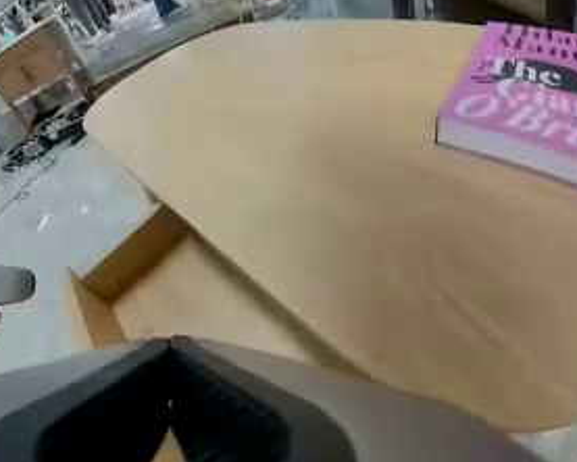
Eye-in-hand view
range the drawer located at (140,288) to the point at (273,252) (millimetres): 238
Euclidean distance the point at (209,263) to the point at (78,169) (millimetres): 1459
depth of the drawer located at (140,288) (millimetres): 390
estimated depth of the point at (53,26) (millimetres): 1482
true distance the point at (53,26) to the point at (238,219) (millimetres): 2410
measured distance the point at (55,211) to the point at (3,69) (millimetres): 1357
